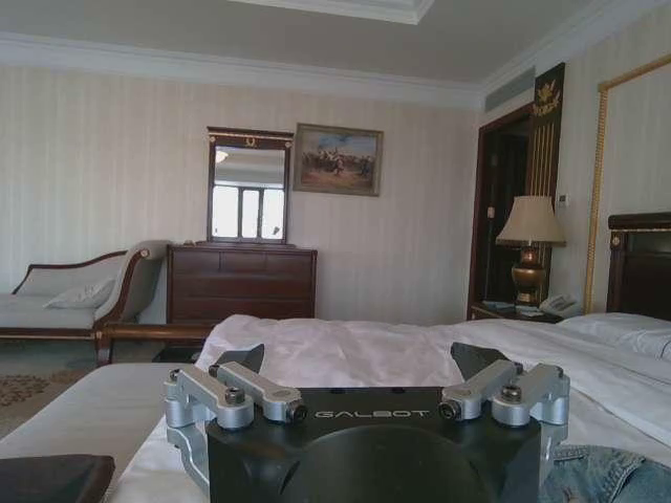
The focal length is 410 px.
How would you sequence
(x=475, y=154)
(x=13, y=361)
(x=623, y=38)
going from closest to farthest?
(x=623, y=38) < (x=13, y=361) < (x=475, y=154)

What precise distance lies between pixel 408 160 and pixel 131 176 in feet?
7.93

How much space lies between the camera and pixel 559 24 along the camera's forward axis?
2732 millimetres

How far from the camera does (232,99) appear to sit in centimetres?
353.5

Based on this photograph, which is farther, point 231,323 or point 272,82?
point 272,82

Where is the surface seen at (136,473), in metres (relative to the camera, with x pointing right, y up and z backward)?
(-0.308, -0.333, -0.629)

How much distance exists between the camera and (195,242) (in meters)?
3.36

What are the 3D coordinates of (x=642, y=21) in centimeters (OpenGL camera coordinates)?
(162.6, 125.7, -219.1)

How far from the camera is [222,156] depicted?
11.510 ft

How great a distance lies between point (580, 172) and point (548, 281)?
0.74 metres

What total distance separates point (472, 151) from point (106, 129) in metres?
3.23

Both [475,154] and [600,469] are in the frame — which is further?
[475,154]

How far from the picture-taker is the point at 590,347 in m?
1.35

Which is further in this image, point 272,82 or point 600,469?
point 272,82

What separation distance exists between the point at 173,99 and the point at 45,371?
228.2 centimetres

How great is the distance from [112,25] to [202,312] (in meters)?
2.19

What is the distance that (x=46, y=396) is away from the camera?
230.2 cm

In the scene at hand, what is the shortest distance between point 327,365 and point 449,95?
339.4cm

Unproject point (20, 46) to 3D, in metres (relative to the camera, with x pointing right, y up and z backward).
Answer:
(-2.483, 1.649, -3.215)

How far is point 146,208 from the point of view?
346.4 cm

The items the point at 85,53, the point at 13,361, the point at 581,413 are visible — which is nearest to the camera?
the point at 581,413

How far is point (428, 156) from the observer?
3.85 meters

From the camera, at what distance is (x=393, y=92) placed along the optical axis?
3.76m
